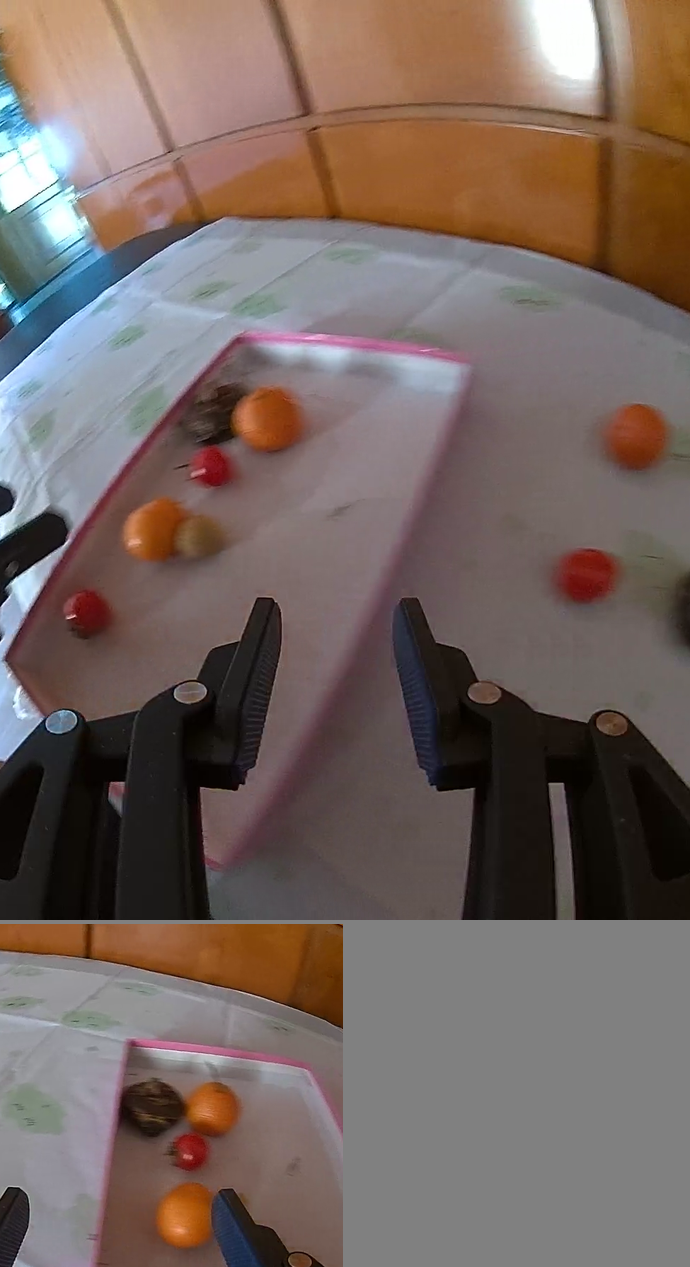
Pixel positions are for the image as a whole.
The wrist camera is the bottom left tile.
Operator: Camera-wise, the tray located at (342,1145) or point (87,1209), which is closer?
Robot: point (87,1209)
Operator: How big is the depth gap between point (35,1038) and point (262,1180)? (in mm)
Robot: 93
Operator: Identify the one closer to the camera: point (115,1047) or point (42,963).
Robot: point (115,1047)
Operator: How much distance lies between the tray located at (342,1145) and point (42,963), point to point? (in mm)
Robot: 509
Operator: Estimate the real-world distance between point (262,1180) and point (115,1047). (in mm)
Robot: 192
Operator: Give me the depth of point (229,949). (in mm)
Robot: 504
